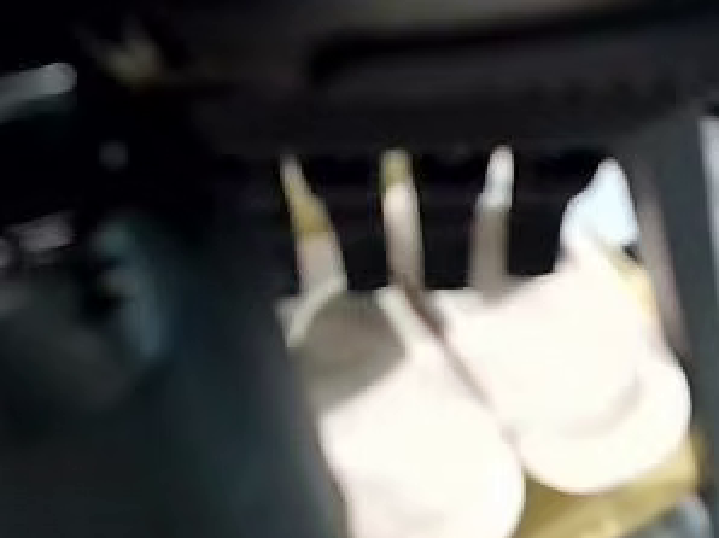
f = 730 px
Let me check the distance from point x=558, y=194 to point x=273, y=302. [meters]
0.048
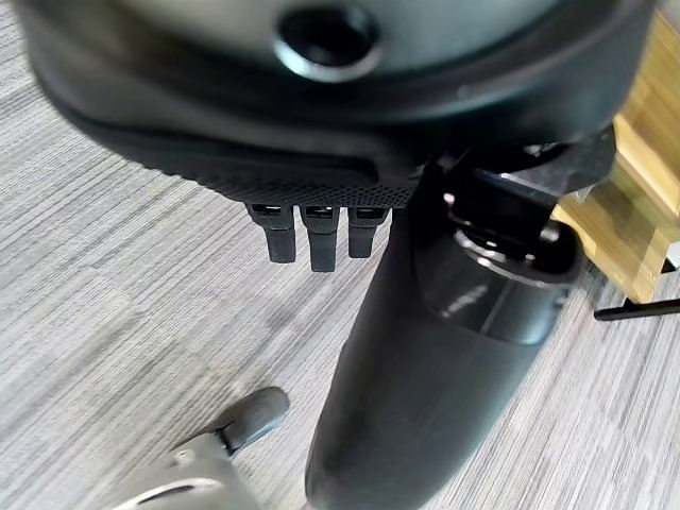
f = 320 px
Let me check the distance from point x=210, y=228 to point x=56, y=300. [meters]
0.245
